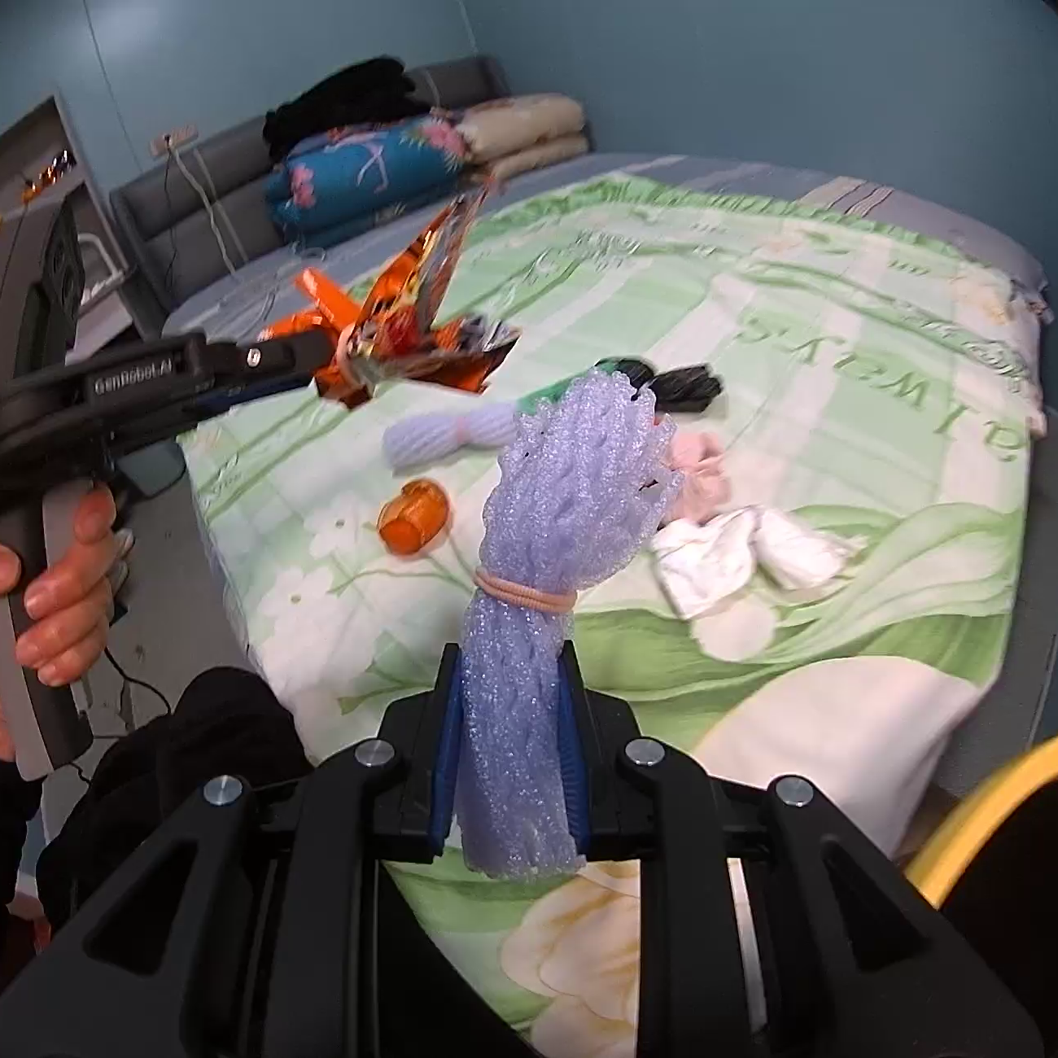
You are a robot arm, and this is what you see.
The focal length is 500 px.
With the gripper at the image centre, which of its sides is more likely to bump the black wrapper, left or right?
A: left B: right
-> B
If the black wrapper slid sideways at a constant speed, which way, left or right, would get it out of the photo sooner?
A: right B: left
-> A
